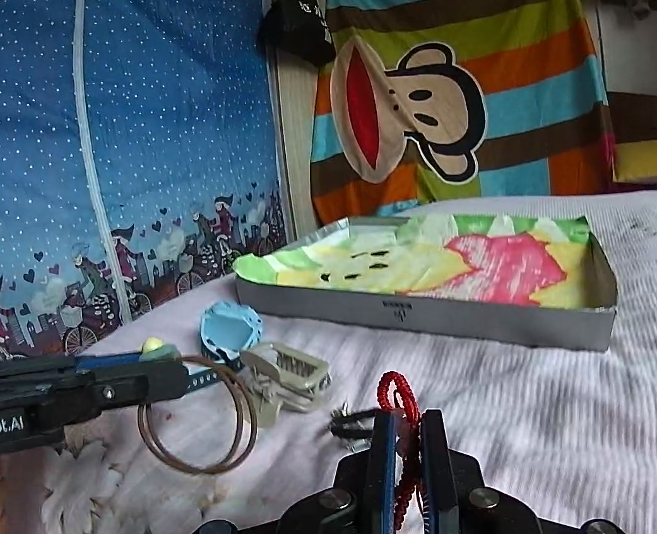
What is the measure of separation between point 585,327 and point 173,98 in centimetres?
114.4

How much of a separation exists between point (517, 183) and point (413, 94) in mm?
583

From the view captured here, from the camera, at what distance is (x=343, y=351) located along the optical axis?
0.301m

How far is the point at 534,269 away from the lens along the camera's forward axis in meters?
0.370

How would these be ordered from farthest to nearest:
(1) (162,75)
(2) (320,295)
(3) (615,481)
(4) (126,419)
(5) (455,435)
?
(1) (162,75) > (2) (320,295) > (4) (126,419) > (5) (455,435) > (3) (615,481)

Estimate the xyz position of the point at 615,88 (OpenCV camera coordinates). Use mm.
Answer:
(1174, -848, 1219)

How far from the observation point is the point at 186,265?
1056mm

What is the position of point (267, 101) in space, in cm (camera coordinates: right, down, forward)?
(-24.4, -61.8, 134.8)

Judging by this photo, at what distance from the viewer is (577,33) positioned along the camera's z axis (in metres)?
1.146

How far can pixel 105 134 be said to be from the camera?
843 mm

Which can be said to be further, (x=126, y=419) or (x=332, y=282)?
(x=332, y=282)

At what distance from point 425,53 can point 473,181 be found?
65.9 cm

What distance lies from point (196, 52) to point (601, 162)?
141.2 cm

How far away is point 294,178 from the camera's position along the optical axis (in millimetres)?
1569

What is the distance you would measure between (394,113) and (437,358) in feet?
4.705

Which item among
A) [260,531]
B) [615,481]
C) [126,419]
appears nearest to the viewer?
[260,531]

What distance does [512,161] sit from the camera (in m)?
1.405

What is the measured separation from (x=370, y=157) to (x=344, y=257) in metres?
1.102

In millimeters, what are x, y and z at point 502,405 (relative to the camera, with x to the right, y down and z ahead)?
(101, 80, 199)

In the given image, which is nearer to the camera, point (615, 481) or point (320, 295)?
point (615, 481)

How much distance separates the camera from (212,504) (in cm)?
15.4

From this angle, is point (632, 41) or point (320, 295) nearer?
point (320, 295)

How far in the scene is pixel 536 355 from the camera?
0.225m
